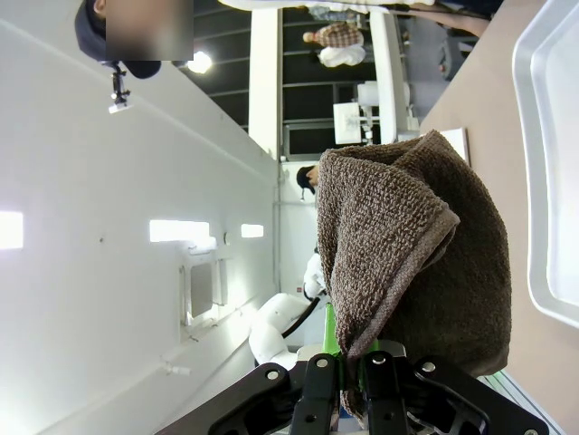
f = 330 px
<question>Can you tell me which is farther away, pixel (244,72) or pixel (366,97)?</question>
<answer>pixel (244,72)</answer>
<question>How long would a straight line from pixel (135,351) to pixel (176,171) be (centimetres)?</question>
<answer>159 cm</answer>
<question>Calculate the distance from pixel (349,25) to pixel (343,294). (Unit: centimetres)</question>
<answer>581 cm</answer>
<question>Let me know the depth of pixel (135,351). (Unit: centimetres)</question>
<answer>216 cm</answer>
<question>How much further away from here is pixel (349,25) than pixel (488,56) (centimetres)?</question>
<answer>427 cm</answer>
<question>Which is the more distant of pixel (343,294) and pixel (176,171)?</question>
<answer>pixel (176,171)</answer>
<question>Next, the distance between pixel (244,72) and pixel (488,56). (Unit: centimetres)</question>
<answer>670 cm</answer>
